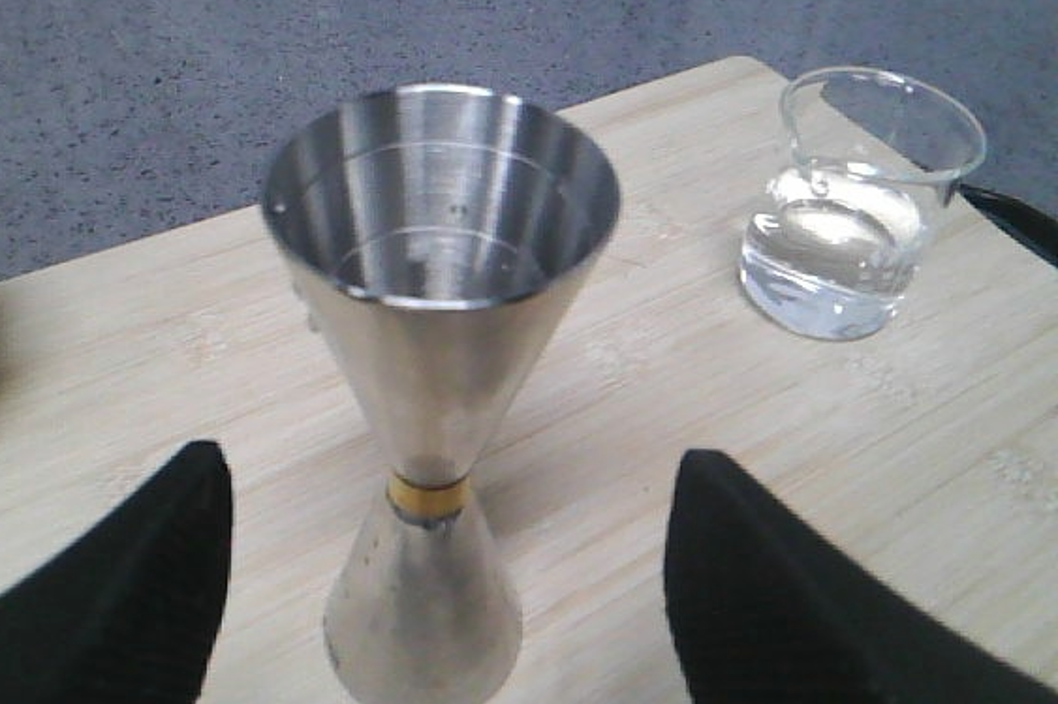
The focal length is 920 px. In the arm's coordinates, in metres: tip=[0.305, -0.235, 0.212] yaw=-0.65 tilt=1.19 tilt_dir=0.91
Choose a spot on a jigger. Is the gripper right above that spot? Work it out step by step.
Jigger: pixel (435, 397)
Going straight down, the gripper lands: below the image
Error right in the image ≈ -0.004 m
Error up in the image ≈ 0.010 m
Image right, in the arm's axes = (cos(yaw), sin(yaw)) = (cos(-0.65), sin(-0.65)) = (0.796, -0.605)
Image up, in the arm's axes = (-sin(yaw), cos(yaw)) = (0.605, 0.796)
Move = error right × image right + error up × image up = -0.004 × (0.796, -0.605) + 0.010 × (0.605, 0.796) = (0.003, 0.010) m
Goal = tip + move = (0.305, -0.235) + (0.003, 0.010) = (0.308, -0.225) m
Distance to move = √(0.003² + 0.010²) = 0.010 m
Lined up (within 0.02 m)? 0.010 < 0.02, so yes
